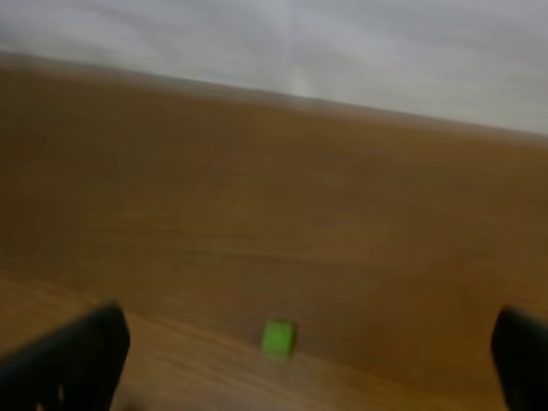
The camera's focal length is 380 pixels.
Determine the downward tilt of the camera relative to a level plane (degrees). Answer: 56
